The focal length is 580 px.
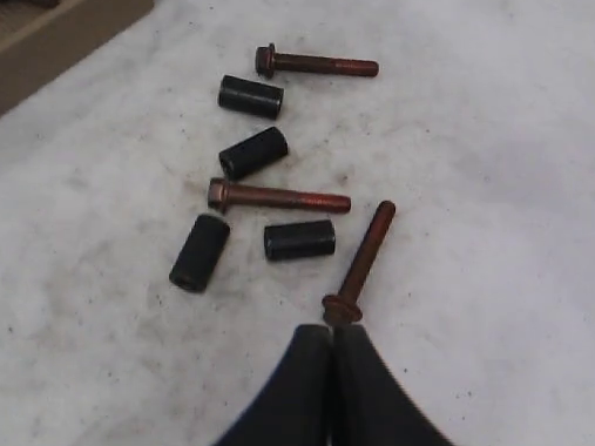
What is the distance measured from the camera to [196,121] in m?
0.320

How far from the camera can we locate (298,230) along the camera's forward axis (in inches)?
11.14

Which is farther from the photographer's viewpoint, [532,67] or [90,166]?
[532,67]

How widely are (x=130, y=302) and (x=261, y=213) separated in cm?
7.6

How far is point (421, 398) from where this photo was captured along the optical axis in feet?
0.883

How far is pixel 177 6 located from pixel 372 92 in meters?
0.130

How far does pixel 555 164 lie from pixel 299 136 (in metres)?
0.150

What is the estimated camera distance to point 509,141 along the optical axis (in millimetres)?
337

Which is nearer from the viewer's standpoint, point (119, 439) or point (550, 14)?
point (119, 439)

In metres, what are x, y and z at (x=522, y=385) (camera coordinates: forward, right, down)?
(0.277, 0.107, 0.077)

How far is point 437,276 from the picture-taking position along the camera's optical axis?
0.296 m

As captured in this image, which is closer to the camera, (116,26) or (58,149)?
(58,149)

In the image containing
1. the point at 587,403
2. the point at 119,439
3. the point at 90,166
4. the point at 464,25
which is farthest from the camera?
the point at 464,25

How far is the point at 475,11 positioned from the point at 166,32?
7.97 inches

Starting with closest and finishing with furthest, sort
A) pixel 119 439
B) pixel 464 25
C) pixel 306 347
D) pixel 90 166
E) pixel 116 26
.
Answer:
pixel 306 347
pixel 119 439
pixel 90 166
pixel 116 26
pixel 464 25

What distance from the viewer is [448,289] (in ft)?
0.962

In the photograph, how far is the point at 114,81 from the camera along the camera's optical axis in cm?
32.6

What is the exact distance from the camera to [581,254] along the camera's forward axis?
31.0cm

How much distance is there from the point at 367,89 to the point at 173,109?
0.374 ft

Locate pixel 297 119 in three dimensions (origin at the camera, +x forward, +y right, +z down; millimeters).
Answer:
(328, 0, -59)

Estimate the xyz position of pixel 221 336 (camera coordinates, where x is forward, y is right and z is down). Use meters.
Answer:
(0.272, -0.035, 0.052)

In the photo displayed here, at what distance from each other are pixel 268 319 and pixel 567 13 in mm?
296

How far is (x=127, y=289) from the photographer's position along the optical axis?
27.7cm
